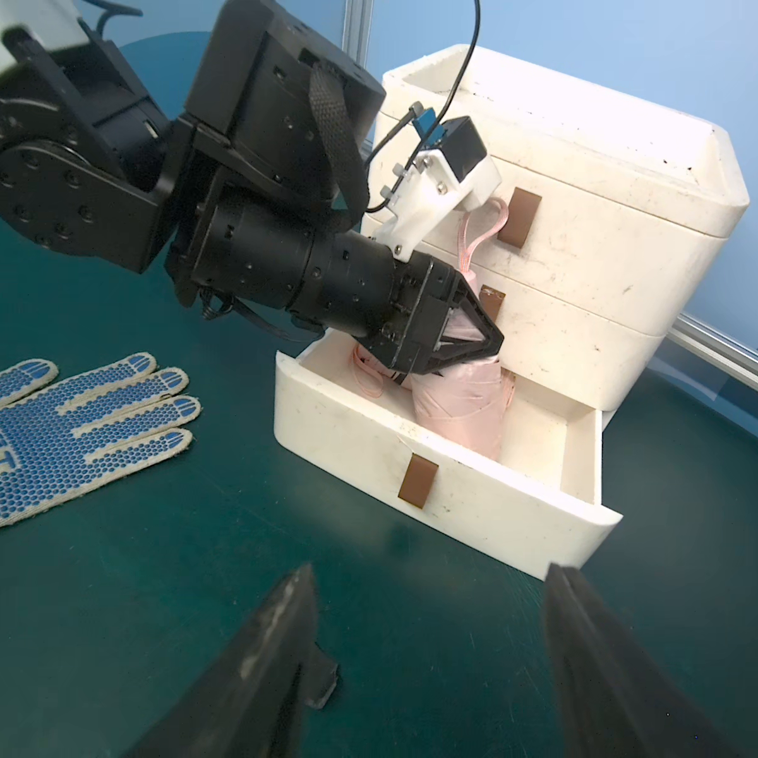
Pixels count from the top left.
need to line the fingers up with the white three-drawer chest seen at (602, 196), which way, left or right?
[A] right
[B] left
Answer:
[A]
For the gripper to line up with the white three-drawer chest seen at (602, 196), what vertical move in the gripper's own frame is needed?
[A] up 0.053 m
[B] down 0.053 m
Answer:
[A]
to reach the folded pink umbrella seen at (462, 414) do the jaws go right?
[A] No
[B] Yes
Answer:
[B]
How much reach is still needed along the approach axis to get level with the folded pink umbrella seen at (462, 414)?
[A] 0.821 m
[B] 0.432 m
[C] 0.227 m
Answer:
[C]
